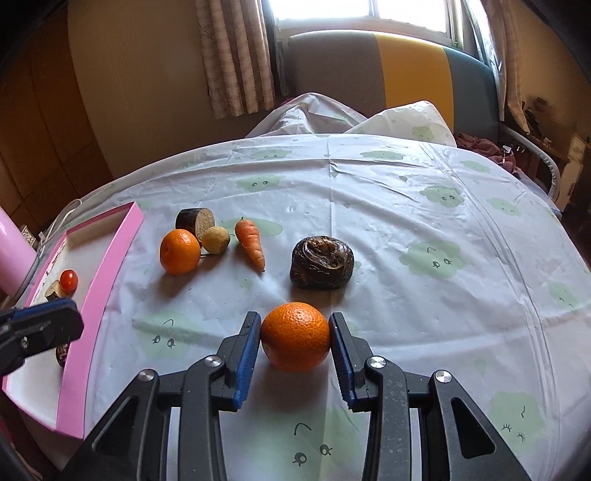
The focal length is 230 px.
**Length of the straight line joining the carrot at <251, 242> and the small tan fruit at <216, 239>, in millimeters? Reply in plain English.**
Measured point to point, the carrot at <251, 242> and the small tan fruit at <216, 239> are 33 millimeters apart.

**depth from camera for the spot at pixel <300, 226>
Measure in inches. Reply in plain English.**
From the lens, the spot at pixel <300, 226> is about 8.5 inches away.

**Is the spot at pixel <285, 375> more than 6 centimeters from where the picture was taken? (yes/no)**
yes

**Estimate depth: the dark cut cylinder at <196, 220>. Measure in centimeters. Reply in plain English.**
Looking through the camera, the dark cut cylinder at <196, 220> is about 19.8 centimeters away.

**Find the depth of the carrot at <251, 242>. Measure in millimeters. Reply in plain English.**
In camera coordinates, the carrot at <251, 242> has a depth of 191 millimeters.

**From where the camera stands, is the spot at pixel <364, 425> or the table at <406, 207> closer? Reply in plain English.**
Of the spot at pixel <364, 425> and the table at <406, 207>, the lower depth value goes to the spot at pixel <364, 425>.

